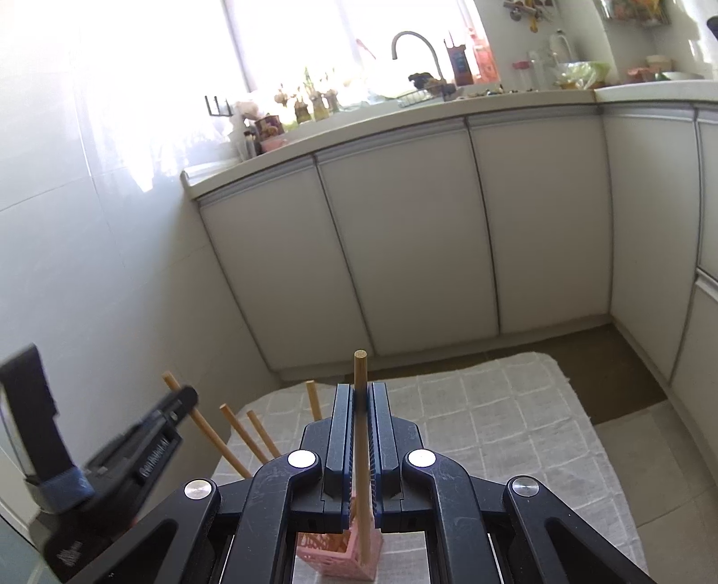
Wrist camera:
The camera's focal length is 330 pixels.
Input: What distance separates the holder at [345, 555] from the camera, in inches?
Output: That's 9.2in.
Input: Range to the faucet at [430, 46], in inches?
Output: 34.7in from the camera.
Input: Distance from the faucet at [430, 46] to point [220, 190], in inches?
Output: ~33.3in
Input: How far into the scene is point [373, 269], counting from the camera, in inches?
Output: Close to 35.3in.
